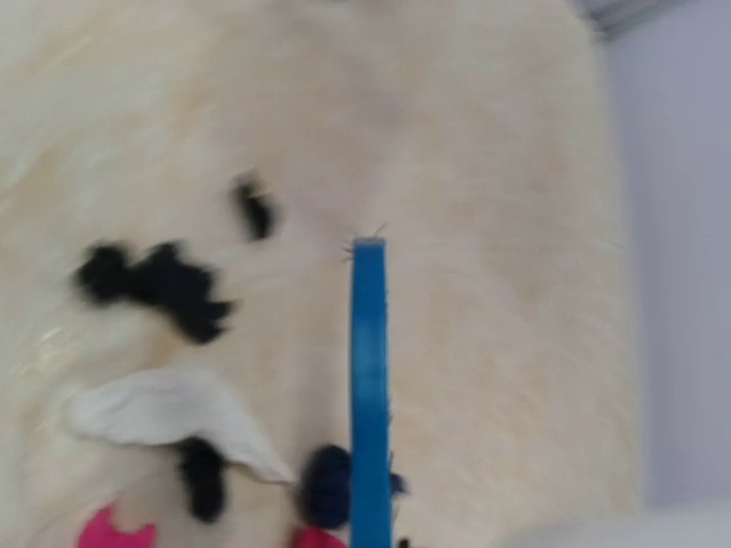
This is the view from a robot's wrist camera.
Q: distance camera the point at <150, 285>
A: 9.4 inches
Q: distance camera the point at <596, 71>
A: 27.7 inches
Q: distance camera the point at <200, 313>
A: 10.1 inches
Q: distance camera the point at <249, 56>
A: 12.1 inches
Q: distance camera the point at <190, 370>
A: 9.8 inches
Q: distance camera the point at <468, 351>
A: 15.2 inches
